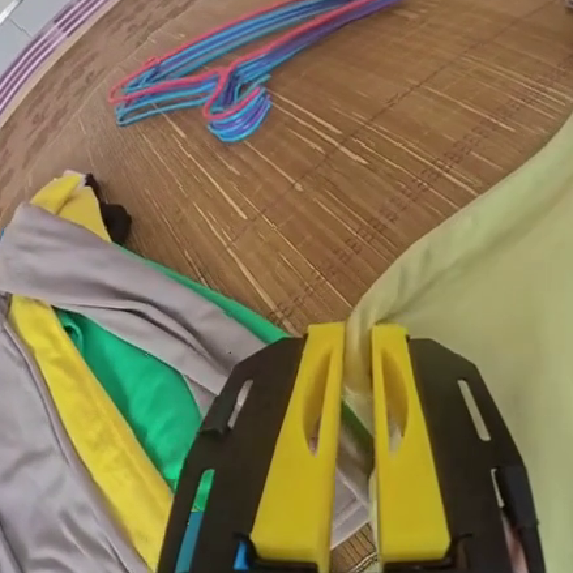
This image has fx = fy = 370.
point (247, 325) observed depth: 10.9 in.
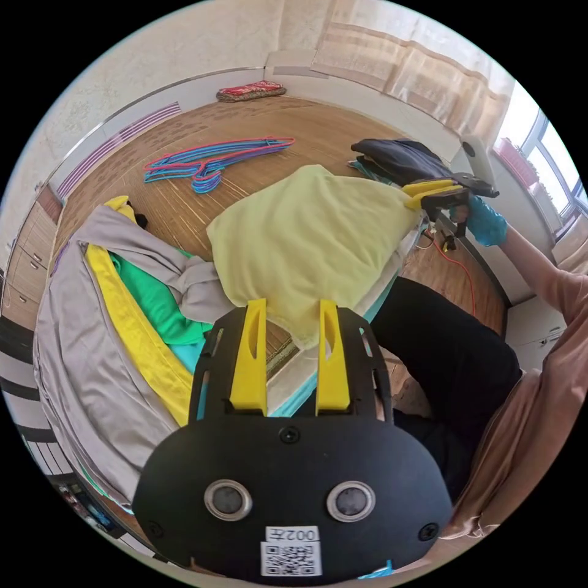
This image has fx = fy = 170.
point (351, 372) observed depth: 2.8 in.
